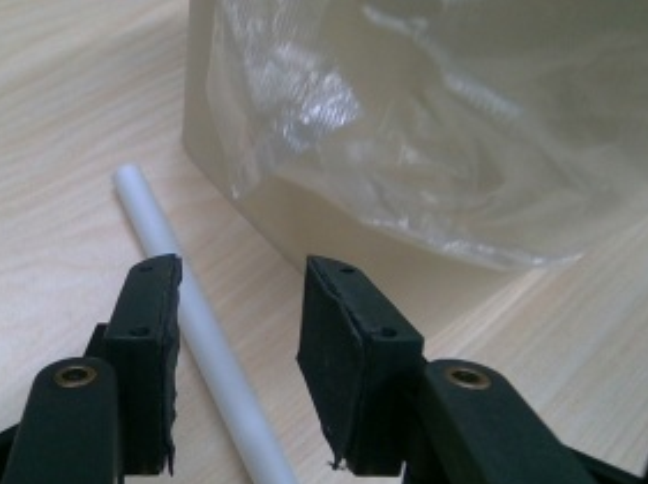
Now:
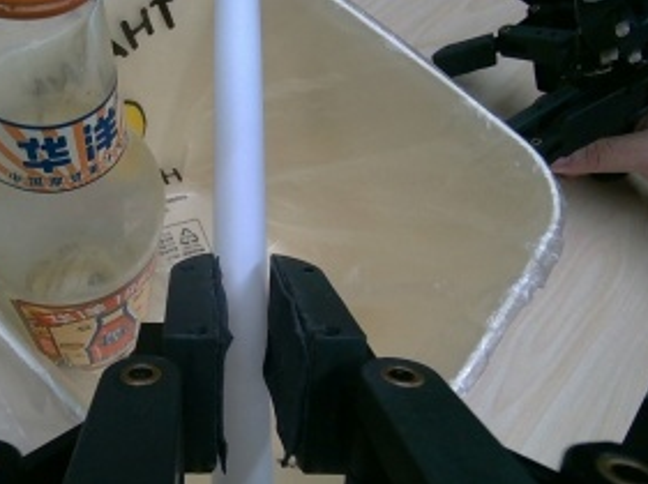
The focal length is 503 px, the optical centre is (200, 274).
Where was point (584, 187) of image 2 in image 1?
out of view
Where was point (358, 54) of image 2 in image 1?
out of view
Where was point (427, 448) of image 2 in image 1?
on the gripper
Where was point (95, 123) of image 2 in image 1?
moved
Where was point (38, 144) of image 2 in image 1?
out of view
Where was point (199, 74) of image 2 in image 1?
out of view
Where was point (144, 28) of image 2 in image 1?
out of view
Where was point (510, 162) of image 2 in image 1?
moved
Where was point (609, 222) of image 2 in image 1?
out of view
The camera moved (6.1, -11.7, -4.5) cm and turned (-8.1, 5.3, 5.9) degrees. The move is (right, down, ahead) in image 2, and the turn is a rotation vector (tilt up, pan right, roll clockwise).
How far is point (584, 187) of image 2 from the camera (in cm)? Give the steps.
Match in image 1: out of view, so can't triangulate
Depth by eye ≈ 35.9 cm
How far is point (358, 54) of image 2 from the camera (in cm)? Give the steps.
Match in image 1: out of view, so can't triangulate
Depth by eye ≈ 18.1 cm
